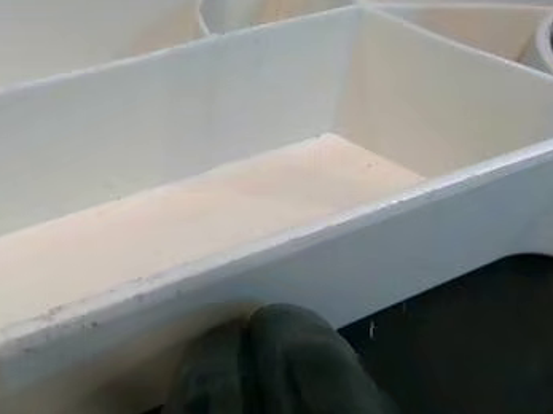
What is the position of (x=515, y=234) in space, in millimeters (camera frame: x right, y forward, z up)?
(43, 123, -5)

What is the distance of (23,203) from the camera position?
0.12 m

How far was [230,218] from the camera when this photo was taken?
0.14m

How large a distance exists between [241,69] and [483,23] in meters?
0.06

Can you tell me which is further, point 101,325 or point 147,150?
point 147,150

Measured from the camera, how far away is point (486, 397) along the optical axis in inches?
4.35

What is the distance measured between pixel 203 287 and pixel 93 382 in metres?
0.02

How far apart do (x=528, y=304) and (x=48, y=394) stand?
0.09 meters

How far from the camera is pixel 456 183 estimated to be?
0.09 meters

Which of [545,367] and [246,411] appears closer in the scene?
[246,411]

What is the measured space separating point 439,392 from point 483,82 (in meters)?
0.06

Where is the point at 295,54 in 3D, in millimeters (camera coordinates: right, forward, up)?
(4, 145, 33)

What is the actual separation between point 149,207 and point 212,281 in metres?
0.06

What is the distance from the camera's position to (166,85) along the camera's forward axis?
0.13 meters

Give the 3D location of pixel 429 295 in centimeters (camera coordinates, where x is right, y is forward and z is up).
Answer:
(2.9, 12.5, -1.7)

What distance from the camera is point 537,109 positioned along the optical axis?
5.04 inches

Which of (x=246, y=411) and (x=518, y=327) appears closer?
(x=246, y=411)

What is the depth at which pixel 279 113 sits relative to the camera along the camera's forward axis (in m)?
0.15

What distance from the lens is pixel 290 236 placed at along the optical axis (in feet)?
0.28

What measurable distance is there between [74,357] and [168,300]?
0.01 m

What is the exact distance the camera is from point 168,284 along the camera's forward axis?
7.6 centimetres
